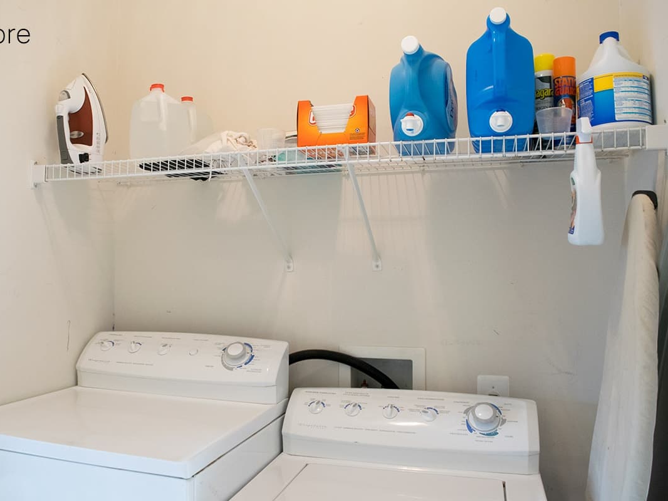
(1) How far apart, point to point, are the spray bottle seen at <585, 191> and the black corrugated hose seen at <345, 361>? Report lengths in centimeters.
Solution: ~80 cm.
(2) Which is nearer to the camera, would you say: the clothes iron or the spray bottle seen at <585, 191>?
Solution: The spray bottle.
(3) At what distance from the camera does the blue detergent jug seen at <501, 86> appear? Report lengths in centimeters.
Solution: ~164 cm.
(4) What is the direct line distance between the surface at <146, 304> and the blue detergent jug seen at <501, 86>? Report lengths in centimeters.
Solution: ~128 cm.
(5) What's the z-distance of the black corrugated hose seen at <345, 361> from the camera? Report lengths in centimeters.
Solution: ~203 cm.
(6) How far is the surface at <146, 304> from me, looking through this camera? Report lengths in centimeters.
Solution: ~232 cm.
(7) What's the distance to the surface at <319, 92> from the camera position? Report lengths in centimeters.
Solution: ~214 cm.
